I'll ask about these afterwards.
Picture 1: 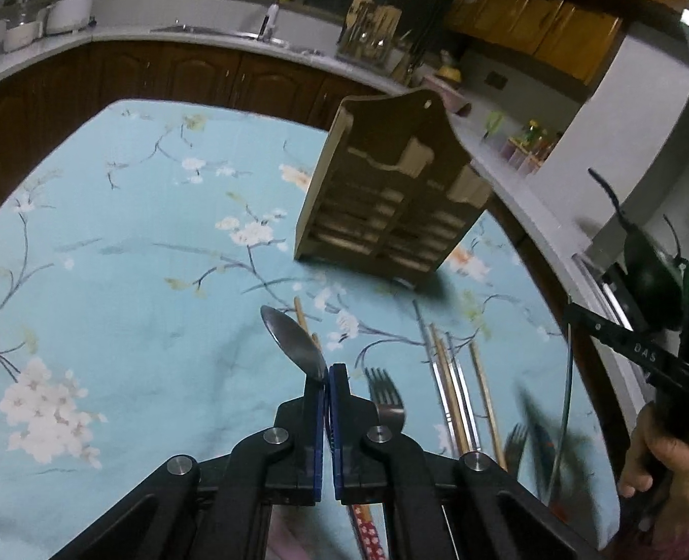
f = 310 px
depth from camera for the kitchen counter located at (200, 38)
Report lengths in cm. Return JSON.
{"value_cm": 91}

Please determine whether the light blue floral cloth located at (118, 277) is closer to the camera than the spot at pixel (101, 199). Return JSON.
{"value": true}

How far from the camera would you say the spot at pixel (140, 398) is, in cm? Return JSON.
{"value_cm": 14}

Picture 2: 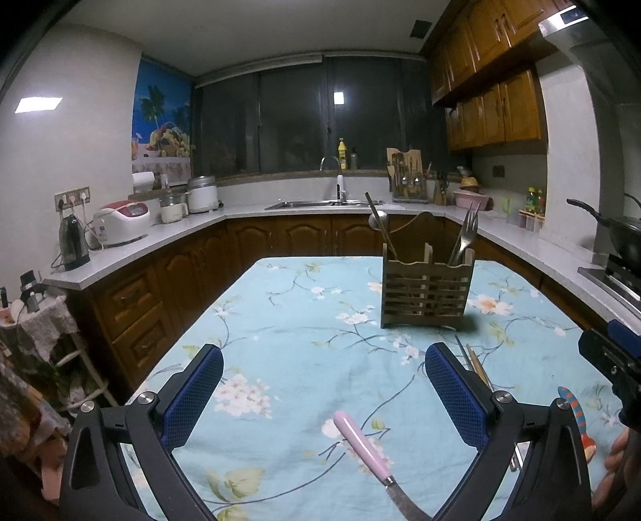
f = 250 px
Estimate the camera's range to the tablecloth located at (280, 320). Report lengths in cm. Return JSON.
{"value_cm": 50}

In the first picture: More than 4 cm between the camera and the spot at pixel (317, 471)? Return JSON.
{"value": true}

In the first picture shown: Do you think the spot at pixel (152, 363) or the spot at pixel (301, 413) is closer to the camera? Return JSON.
{"value": "spot at pixel (301, 413)"}

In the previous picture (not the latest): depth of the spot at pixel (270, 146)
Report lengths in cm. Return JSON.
{"value_cm": 39}

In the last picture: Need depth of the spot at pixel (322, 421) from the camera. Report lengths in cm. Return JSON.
{"value_cm": 27}

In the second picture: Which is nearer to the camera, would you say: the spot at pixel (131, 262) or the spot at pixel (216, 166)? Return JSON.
{"value": "spot at pixel (131, 262)"}

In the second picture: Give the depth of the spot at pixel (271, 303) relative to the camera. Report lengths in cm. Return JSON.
{"value_cm": 56}

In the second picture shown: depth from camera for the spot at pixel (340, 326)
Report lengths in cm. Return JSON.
{"value_cm": 47}

